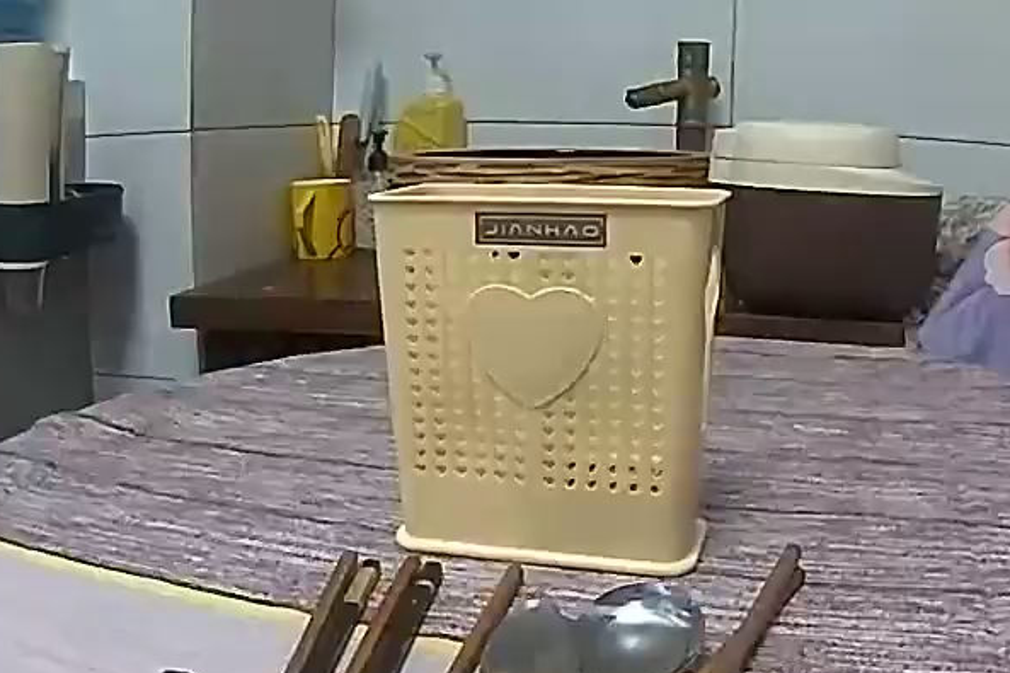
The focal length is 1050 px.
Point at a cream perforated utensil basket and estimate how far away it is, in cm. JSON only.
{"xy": [544, 319], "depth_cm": 41.3}
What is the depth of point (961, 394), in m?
0.71
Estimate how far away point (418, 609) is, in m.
0.39
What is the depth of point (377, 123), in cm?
145.9
